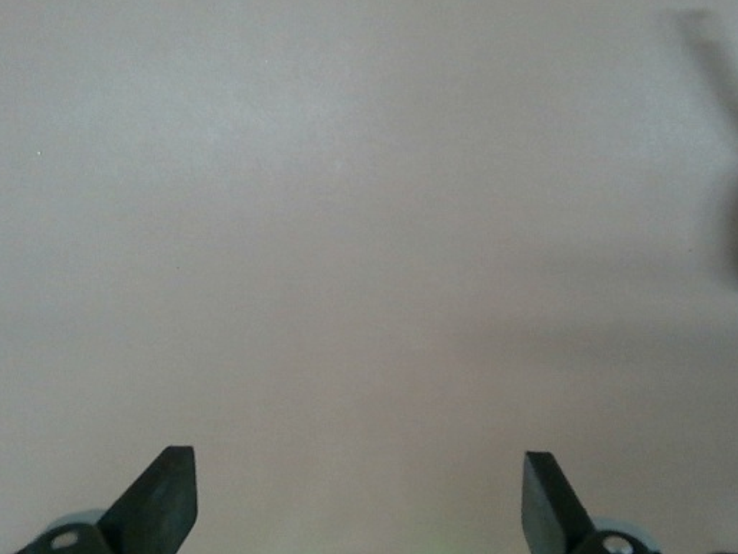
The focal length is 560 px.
Does point (669, 108) or point (262, 381) sit farther from the camera?
point (262, 381)
How far is point (664, 6) from where the picture was taken? Answer in centimetres.
about 57.5 cm
Along the viewing direction, how far away is point (379, 376)? Answer in centimetres.
about 67.3 cm
Using depth, how far is point (165, 251) from point (669, 108)? Answer in centimetres.
about 59.6 cm
Could you estimate how far point (2, 104) is from the camera? Answer in centimetres.
about 65.5 cm
what is distance of point (165, 251) to the camera
Answer in centimetres.
about 66.9 cm
